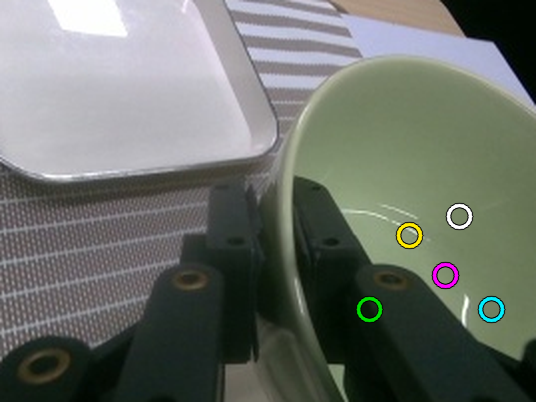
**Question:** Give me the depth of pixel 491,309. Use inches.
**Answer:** roughly 7.0 in

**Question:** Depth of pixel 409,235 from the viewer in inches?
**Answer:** roughly 7.3 in

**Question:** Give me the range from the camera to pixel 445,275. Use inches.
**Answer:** roughly 7.3 in

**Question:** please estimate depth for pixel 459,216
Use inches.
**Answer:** roughly 7.0 in

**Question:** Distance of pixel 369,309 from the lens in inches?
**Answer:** roughly 2.6 in

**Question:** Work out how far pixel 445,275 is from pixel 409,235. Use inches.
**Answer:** roughly 0.9 in

